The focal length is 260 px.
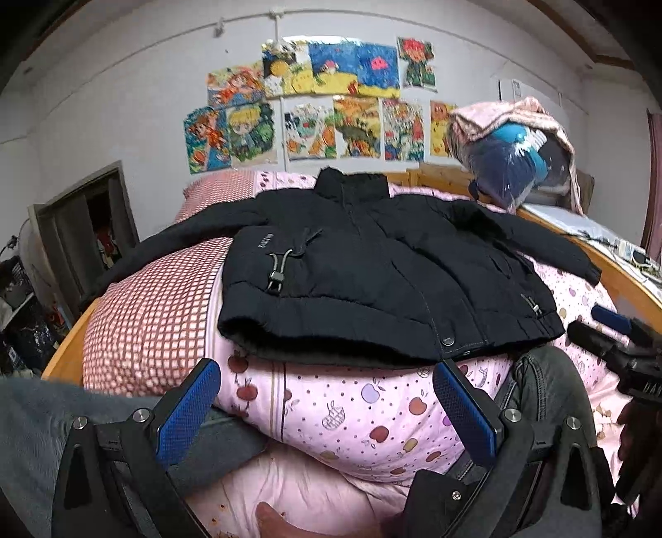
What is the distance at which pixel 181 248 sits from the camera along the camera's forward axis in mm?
421

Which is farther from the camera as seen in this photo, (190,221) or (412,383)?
(190,221)

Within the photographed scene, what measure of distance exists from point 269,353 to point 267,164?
1.290m

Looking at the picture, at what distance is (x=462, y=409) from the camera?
7.8cm

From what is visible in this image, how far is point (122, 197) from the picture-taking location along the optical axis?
1.148 metres

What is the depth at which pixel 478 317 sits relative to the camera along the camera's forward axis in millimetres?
255

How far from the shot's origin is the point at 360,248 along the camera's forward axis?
0.317m

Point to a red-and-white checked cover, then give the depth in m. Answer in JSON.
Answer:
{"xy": [153, 306], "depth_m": 0.243}

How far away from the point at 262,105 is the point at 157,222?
92.6cm

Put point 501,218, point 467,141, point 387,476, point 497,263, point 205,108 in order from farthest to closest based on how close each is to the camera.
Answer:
point 205,108
point 467,141
point 501,218
point 497,263
point 387,476

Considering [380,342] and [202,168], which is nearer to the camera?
[380,342]

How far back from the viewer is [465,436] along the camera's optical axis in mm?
74

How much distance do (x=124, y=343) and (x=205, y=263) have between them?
0.147m

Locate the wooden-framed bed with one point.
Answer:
(62,356)

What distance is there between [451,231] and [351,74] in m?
1.148

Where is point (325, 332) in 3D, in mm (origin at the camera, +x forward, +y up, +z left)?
(205, -36, 1)

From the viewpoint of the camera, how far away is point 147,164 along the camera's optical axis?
109.7 centimetres

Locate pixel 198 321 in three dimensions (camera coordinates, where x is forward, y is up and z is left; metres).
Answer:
(0.233, -0.034, 0.129)

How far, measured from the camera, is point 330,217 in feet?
1.945

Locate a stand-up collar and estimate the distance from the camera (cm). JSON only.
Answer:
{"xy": [365, 188], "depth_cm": 73.4}
